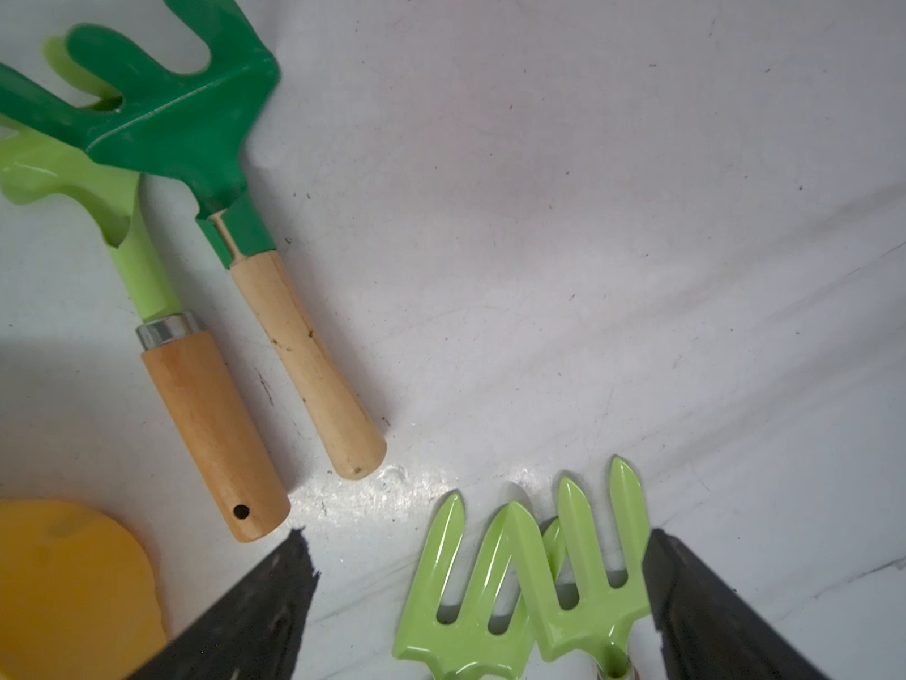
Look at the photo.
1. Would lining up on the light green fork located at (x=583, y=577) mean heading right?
yes
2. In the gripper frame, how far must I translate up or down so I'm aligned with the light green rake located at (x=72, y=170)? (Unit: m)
up 0.078
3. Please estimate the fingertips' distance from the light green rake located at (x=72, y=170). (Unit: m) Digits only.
0.178
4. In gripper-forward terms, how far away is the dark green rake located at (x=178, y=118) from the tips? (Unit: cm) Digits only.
8.0
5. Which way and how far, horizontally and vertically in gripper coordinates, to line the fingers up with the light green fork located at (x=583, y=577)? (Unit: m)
right 0.048, down 0.095
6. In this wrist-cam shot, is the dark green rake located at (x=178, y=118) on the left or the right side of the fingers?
left
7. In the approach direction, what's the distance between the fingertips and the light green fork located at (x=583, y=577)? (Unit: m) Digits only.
0.058
